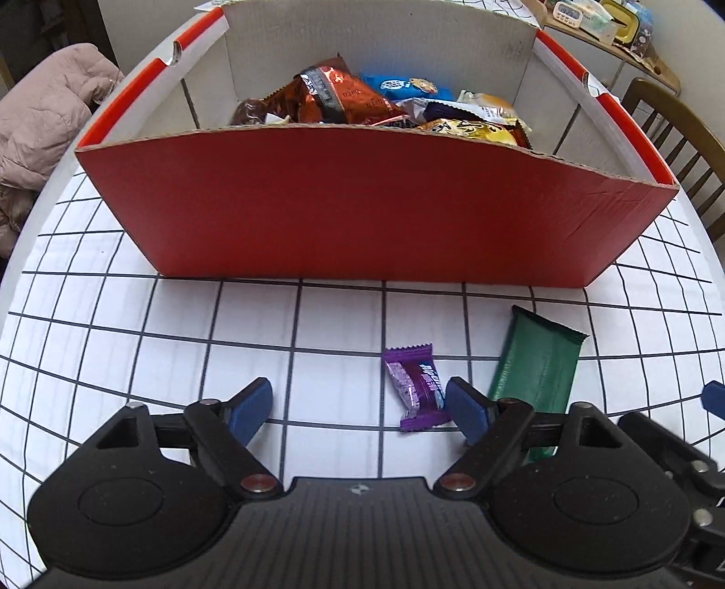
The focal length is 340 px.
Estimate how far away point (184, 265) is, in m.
0.173
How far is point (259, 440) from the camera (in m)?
0.152
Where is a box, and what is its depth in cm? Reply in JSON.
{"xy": [311, 201], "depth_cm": 12.6}
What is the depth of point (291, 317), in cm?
18.1
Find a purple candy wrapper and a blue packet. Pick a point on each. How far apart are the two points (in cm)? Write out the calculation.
Purple candy wrapper: pixel (411, 367), depth ≈ 16.7 cm
Blue packet: pixel (396, 89), depth ≈ 22.6 cm
Offset across the image ≈ 19.8 cm
Depth offset = 22.6 − 16.7 = 5.9 cm
Straight-line distance = √(offset across the image² + depth offset²) = √(19.8² + 5.9²) = 20.7 cm
